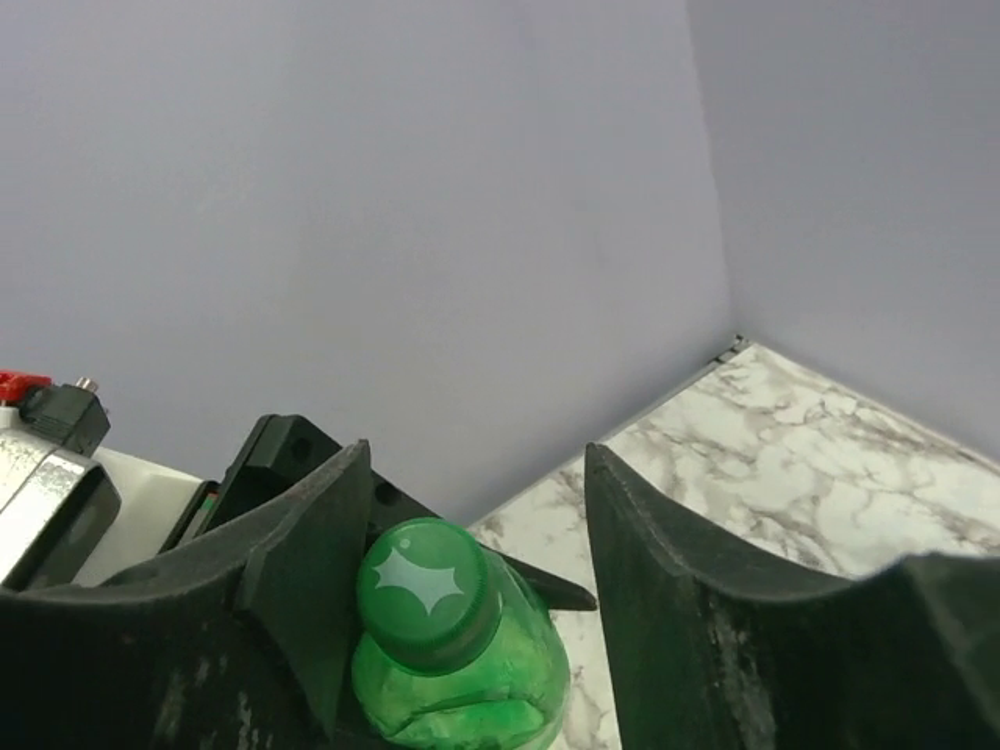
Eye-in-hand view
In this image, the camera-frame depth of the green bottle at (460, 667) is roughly 14 cm.
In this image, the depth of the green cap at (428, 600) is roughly 12 cm.
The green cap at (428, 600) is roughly 3 cm across.
